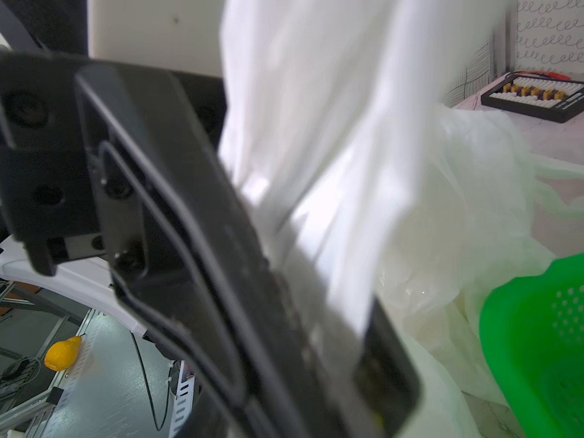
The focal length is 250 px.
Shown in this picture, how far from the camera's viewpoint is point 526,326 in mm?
224

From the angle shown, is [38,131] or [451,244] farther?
[451,244]

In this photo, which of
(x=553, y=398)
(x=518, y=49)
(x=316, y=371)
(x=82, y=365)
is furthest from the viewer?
(x=82, y=365)

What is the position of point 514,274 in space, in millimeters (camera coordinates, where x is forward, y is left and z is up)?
(213, -177, -41)

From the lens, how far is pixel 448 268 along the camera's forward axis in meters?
0.199

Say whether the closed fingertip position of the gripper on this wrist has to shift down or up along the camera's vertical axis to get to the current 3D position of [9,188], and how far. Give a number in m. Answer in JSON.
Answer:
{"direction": "up", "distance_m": 0.057}

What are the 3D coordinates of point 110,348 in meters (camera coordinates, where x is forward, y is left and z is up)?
(0.582, 0.457, -0.302)

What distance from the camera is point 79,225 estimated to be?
0.246 feet

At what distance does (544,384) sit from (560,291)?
0.292ft

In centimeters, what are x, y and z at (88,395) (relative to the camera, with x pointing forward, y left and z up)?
(51.0, 44.9, -36.3)

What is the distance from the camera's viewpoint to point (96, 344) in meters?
0.623

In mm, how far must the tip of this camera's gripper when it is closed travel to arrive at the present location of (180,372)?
450

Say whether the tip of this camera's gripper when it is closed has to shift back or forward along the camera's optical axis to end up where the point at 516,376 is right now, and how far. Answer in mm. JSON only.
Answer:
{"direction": "forward", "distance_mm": 92}

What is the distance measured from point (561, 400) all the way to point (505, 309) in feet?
0.324

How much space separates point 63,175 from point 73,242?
2.3 cm

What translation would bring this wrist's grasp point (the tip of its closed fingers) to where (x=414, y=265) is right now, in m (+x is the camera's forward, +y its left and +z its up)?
(0.113, -0.105, 0.014)

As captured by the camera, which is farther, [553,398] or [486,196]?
[553,398]

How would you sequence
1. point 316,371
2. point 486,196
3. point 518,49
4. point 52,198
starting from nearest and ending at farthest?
point 316,371
point 52,198
point 486,196
point 518,49

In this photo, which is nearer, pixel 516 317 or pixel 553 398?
pixel 516 317

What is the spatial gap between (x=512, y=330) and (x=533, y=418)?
0.058 metres

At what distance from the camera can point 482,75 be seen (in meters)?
0.594

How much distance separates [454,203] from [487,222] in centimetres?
2.3

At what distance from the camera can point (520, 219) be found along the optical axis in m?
0.174

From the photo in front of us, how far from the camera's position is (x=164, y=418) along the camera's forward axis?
391 mm

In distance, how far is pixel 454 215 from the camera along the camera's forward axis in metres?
0.187

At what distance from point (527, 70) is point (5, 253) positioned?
3.055 ft
